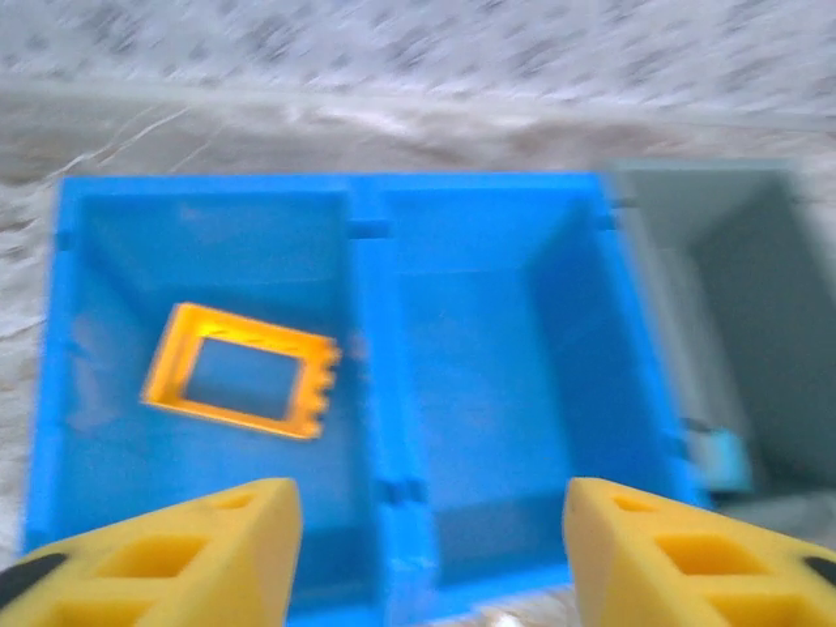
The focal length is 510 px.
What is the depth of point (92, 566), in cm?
6.1
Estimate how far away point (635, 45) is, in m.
0.459
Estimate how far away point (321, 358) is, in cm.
33.4
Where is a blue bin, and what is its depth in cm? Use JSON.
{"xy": [500, 378], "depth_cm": 38.0}
